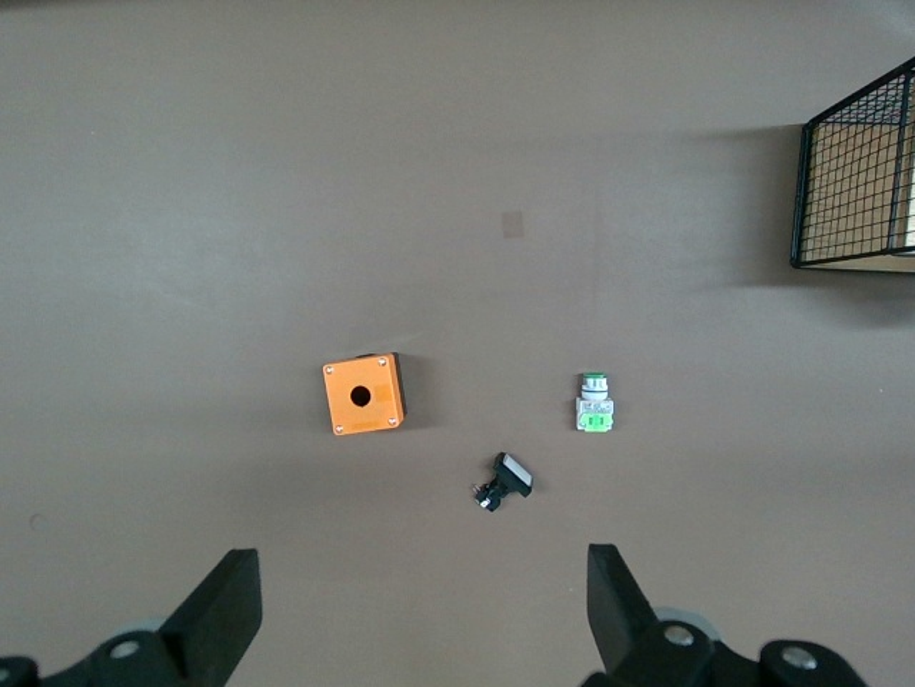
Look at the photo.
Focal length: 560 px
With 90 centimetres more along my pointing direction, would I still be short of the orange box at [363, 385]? Nope
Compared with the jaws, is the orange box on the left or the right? To grasp the orange box, the jaws have to slide left.
